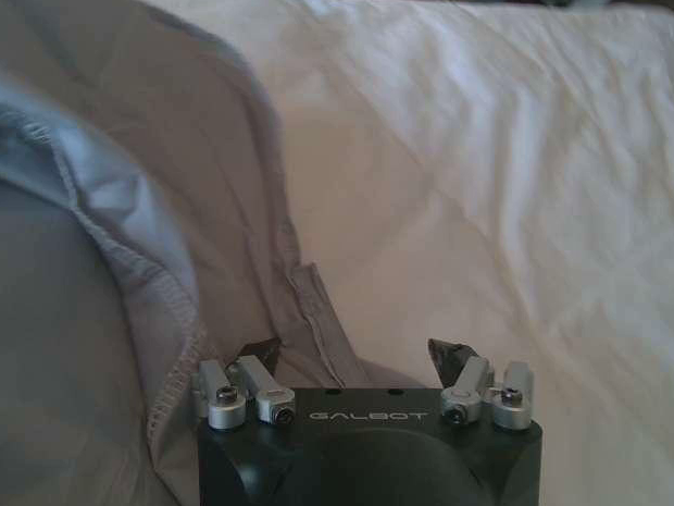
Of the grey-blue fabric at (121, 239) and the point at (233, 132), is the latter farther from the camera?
Yes.
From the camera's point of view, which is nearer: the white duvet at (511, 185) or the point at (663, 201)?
The white duvet at (511, 185).
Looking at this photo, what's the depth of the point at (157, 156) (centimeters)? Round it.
Around 20 cm.
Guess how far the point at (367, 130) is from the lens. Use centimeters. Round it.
Around 35 cm.
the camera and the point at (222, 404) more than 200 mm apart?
No.
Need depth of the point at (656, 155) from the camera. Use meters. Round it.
Around 0.52 m.
